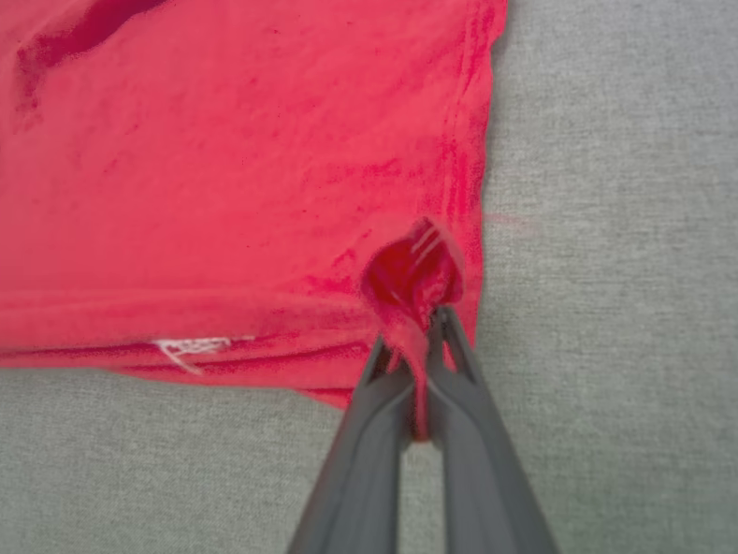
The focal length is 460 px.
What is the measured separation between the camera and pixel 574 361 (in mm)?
135

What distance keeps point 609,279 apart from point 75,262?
0.21m

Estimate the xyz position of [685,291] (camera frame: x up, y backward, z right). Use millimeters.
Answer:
(-4, -131, 97)

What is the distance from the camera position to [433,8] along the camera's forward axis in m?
0.20

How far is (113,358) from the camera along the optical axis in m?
0.19

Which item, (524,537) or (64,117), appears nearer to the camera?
(524,537)

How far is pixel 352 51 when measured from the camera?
0.682ft

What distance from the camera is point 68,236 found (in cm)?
21.3

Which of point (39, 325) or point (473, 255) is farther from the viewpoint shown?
point (39, 325)

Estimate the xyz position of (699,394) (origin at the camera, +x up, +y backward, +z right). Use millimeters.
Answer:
(-34, -121, 95)

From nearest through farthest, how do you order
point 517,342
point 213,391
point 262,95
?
point 517,342 < point 213,391 < point 262,95

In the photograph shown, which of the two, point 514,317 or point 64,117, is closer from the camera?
point 514,317

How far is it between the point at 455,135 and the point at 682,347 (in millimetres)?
105

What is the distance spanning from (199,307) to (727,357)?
0.17m

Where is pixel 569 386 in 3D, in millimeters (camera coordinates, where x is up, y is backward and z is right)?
(-33, -133, 61)

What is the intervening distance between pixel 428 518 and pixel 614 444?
58 millimetres

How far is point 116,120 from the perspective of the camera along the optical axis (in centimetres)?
24.1

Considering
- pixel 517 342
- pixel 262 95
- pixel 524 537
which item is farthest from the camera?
pixel 262 95

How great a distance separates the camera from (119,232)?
0.20 metres

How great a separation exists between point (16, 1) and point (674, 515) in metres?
0.47

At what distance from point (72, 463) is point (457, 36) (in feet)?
0.75

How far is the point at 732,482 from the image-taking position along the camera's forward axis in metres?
0.11

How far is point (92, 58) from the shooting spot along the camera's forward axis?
0.900ft
